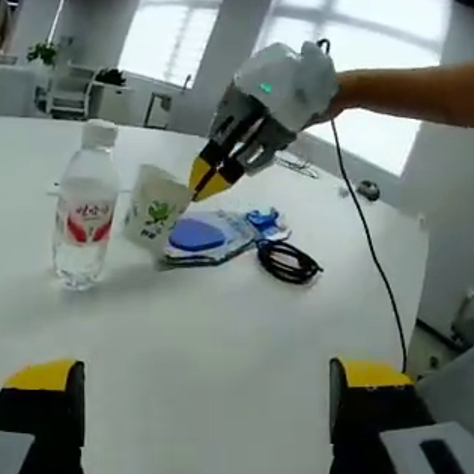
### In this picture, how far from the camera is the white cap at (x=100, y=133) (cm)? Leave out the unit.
26.3

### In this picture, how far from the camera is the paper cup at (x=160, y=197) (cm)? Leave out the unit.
32.9

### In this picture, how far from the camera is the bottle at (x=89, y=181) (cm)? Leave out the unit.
27.2

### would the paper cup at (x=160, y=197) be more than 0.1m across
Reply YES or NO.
NO

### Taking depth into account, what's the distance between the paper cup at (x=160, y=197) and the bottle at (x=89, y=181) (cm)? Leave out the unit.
8.2

